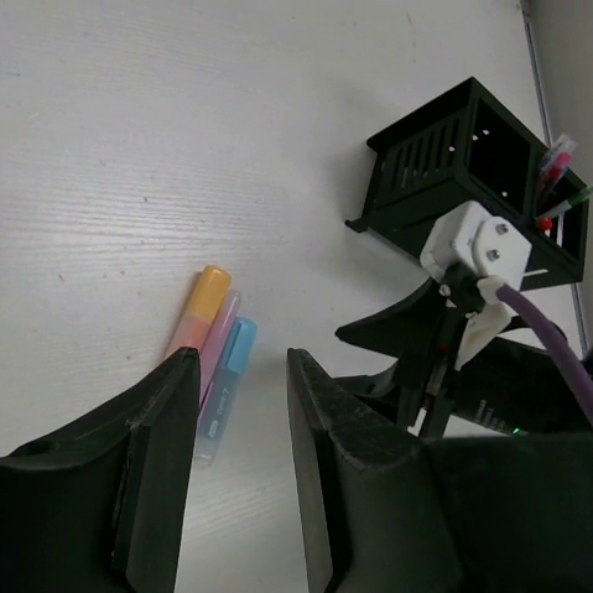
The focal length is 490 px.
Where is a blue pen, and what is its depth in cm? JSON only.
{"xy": [230, 365], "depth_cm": 37.7}
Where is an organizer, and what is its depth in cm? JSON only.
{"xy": [462, 149], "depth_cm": 37.5}
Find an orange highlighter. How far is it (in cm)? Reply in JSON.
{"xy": [212, 287], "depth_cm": 37.7}
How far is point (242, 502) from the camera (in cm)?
38.2
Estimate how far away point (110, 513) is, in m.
0.065
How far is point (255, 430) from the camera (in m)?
0.396
